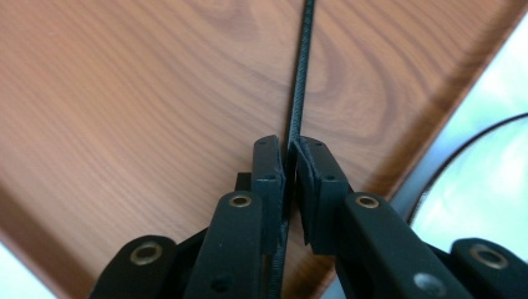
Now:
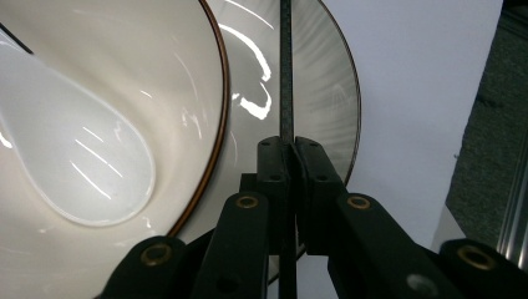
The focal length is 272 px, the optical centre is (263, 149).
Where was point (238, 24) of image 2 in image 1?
out of view
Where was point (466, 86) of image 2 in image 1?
out of view
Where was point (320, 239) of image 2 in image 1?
on the gripper
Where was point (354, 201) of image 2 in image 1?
on the gripper
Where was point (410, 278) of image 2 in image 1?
on the gripper
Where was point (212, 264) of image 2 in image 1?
on the gripper
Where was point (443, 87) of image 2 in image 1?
out of view
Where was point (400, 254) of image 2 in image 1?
on the gripper
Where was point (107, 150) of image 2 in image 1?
out of view
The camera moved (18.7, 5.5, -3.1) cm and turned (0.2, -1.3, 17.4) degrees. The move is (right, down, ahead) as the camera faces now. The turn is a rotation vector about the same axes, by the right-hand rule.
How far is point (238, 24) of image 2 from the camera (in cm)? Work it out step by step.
Match in image 1: out of view, so can't triangulate
Estimated depth ≈ 14.3 cm
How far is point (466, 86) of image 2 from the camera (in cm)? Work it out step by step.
Match in image 1: out of view, so can't triangulate
Estimated depth ≈ 15.6 cm
